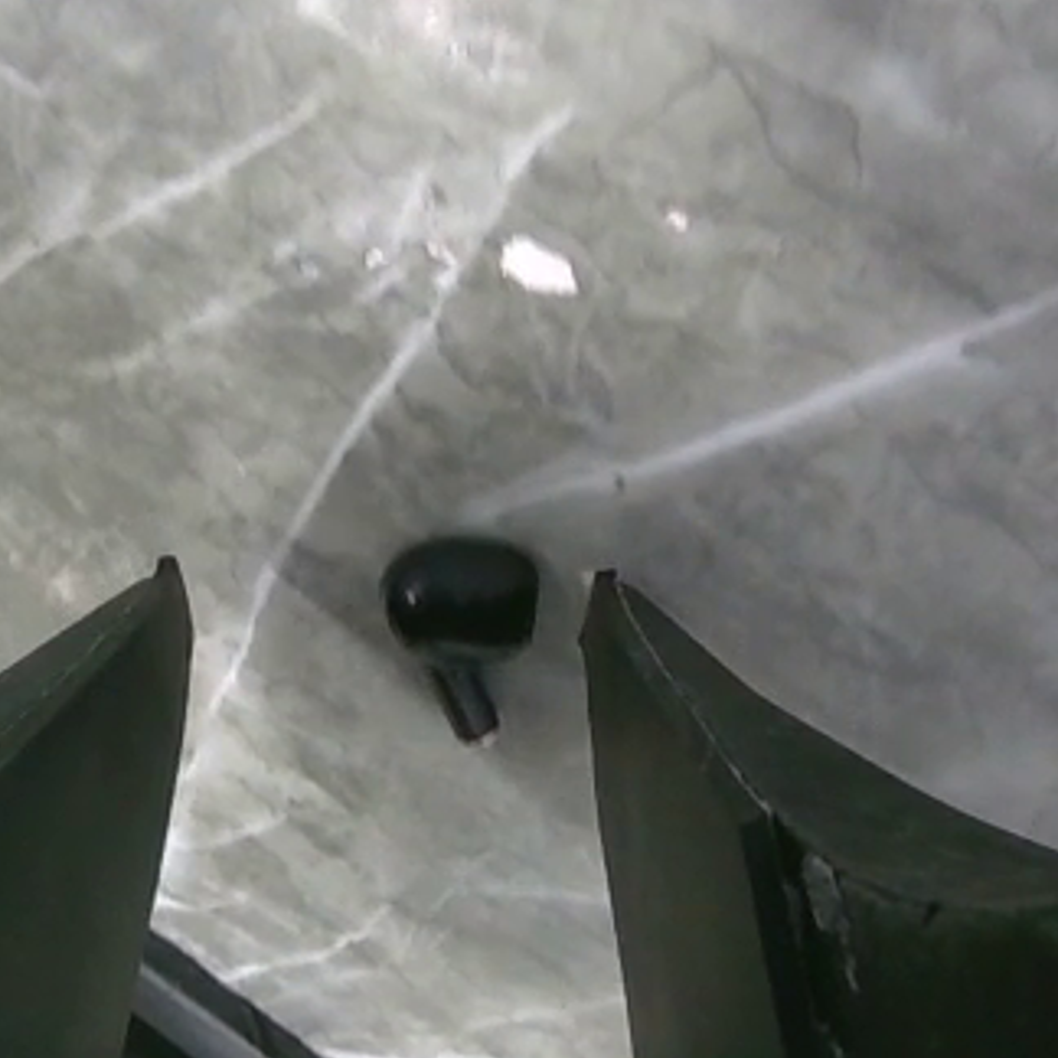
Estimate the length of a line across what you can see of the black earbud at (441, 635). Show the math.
Real span ≈ 1.6 cm
Edge pixels: (394, 631), (527, 644)
Apparent span = sqrt((527 - 394)^2 + (644 - 631)^2) = 134 px
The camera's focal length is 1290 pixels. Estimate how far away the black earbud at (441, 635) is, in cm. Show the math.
Depth = focal length * real span / apparent span = 1290 * 1.6 / 134 = 15.4 cm
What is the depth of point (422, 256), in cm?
13.8
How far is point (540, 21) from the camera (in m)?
0.123
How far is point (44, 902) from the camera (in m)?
0.096
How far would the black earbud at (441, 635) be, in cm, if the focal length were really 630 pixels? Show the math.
Depth = focal length * real span / apparent span = 630 * 1.6 / 134 = 7.5 cm
